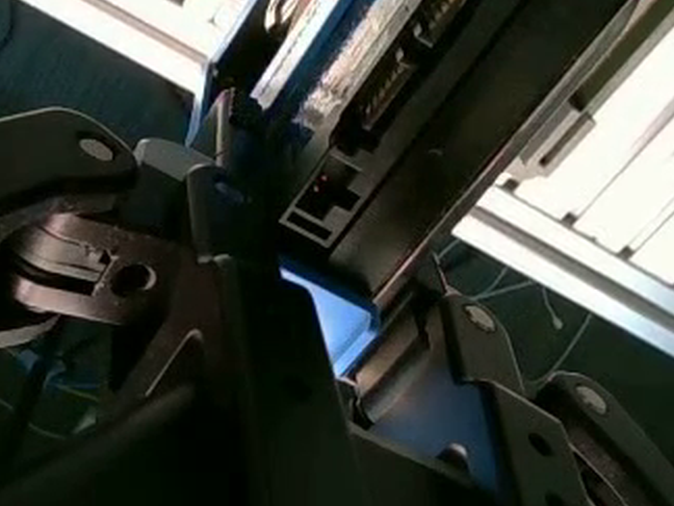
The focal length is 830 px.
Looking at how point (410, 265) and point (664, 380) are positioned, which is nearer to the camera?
point (410, 265)

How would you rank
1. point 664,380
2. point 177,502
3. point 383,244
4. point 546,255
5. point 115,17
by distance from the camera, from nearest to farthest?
point 177,502, point 383,244, point 115,17, point 546,255, point 664,380

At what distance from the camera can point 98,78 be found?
127.6 cm

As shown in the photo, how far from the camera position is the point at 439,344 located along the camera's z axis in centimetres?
12.5

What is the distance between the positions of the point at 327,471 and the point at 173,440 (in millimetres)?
15

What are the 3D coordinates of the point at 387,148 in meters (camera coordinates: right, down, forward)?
(0.008, -0.016, 0.130)

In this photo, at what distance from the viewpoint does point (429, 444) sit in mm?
113

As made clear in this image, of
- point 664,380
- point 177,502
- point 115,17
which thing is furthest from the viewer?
point 664,380

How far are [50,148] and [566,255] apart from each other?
41.4 centimetres

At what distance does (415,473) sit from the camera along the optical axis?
3.72 inches

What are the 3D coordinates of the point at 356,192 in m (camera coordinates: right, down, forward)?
(0.003, -0.010, 0.133)

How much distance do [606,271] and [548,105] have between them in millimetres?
378

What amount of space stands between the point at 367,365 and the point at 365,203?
2.7cm

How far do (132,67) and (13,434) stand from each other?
75.3 centimetres

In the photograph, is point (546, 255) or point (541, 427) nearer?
point (541, 427)

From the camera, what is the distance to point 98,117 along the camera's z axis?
1.312 metres

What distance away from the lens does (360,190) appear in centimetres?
13.3

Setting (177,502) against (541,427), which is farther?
(541,427)

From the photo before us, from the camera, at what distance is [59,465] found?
0.069 meters

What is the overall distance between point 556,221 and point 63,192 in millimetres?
398

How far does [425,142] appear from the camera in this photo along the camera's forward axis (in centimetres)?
12.9

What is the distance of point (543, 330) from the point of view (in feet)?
5.278

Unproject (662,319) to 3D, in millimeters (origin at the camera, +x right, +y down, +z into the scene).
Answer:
(186, 38, 504)
